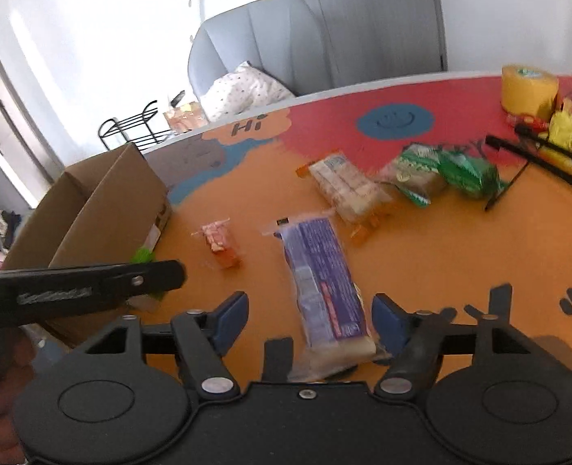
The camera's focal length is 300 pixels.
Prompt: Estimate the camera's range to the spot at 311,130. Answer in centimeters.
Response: approximately 37.5 centimeters

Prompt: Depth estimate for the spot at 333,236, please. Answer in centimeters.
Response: approximately 21.4 centimeters

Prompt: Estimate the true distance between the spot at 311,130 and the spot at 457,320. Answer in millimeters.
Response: approximately 290 millimeters

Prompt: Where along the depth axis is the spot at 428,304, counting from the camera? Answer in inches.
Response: approximately 7.2 inches

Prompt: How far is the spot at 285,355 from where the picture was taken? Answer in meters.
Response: approximately 0.194 meters

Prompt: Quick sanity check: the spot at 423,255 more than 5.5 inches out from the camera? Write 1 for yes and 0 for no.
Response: 1

